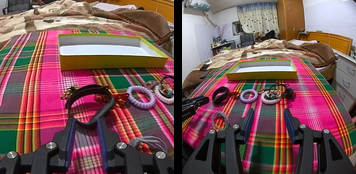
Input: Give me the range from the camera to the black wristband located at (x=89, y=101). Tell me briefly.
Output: Its depth is about 198 mm.
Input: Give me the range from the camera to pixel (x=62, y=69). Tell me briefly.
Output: Its depth is about 254 mm.
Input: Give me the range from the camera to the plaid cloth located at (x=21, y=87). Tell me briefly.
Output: Its depth is about 208 mm.
